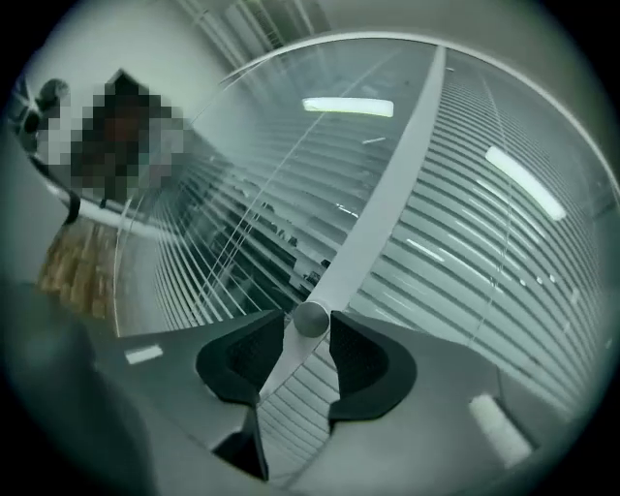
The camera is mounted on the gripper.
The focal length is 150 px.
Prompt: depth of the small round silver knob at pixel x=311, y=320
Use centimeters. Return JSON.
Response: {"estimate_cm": 10.6}

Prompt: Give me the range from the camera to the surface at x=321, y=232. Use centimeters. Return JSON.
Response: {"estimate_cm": 16.6}

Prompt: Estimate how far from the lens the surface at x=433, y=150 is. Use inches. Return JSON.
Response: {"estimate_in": 5.5}

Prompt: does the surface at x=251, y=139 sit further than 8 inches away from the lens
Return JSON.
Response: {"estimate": true}

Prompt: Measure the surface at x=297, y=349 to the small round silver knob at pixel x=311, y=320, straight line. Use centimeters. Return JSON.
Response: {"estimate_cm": 3.9}

